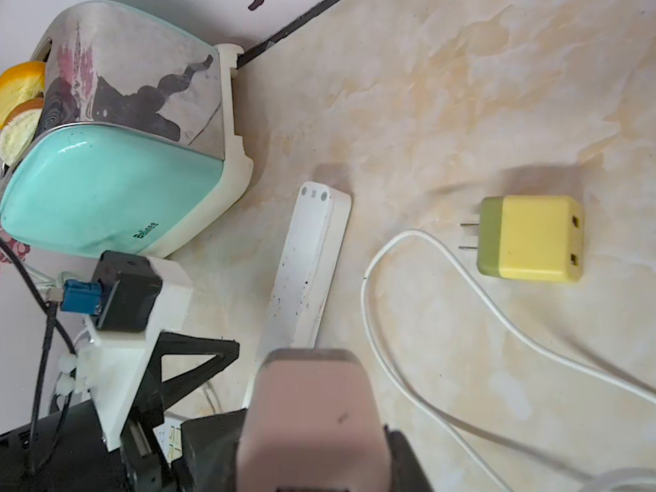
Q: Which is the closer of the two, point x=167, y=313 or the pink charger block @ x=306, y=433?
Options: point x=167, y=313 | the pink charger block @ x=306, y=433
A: the pink charger block @ x=306, y=433
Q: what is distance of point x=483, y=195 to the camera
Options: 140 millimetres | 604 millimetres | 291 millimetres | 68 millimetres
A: 291 millimetres
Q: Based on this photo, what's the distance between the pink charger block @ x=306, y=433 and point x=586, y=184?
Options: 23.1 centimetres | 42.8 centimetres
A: 23.1 centimetres
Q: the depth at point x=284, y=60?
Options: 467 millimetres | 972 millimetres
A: 467 millimetres
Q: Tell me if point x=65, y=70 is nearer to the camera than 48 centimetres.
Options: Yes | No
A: Yes
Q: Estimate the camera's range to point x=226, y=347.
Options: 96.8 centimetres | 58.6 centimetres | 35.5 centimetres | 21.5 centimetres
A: 35.5 centimetres
